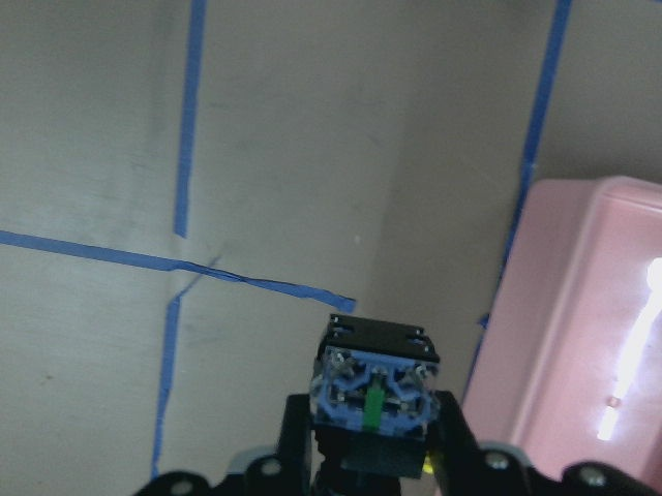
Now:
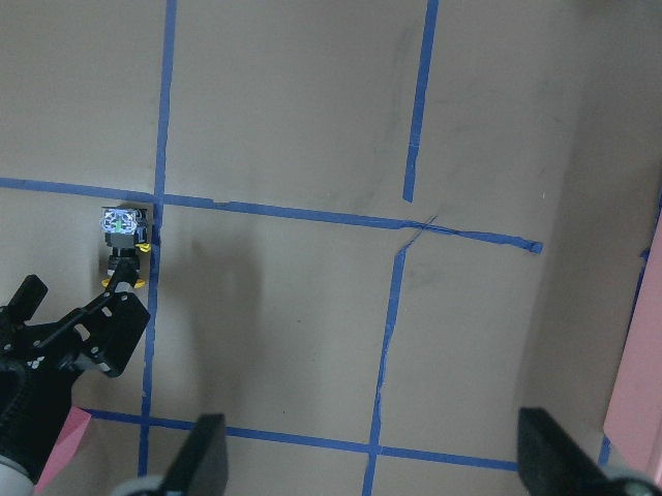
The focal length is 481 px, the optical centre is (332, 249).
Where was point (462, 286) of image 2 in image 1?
[254, 347]
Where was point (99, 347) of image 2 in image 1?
moved
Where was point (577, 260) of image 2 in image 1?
[399, 323]
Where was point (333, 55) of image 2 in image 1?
[69, 30]
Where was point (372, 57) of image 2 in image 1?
[123, 36]
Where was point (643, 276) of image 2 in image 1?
[482, 346]
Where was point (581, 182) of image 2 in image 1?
[407, 224]
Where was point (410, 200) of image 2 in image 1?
[183, 236]
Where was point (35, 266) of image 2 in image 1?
out of view
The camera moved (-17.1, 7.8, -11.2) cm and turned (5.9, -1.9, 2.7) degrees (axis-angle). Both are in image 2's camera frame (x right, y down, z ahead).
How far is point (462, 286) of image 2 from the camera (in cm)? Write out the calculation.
In image 1: (254, 347)
Lens distortion: small
Without the rotation = (254, 347) rotated by (-5.9, 1.9, -2.7) degrees = (274, 403)
Disparity in x = 274 - 462 = -188 px
Pixels from centre = 274 - 332 = -58 px
Depth = (focal length · move right - pixels from centre · move ahead) / disparity = (481 · (-17.1) - (-58) · (-11.2)) / (-188) = (-8225.1 - 649.6) / (-188) = -8874.7 / (-188) = 47.2 cm
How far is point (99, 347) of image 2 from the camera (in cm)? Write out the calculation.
In image 1: it moved, so can't triangulate
Estimated depth ≈ 34.2 cm
